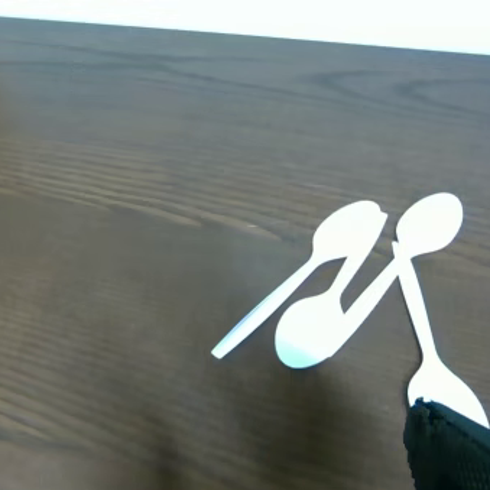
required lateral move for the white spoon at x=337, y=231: right
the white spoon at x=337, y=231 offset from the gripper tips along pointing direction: 0.25 m
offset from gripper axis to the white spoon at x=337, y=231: right by 0.12 m, down by 0.06 m
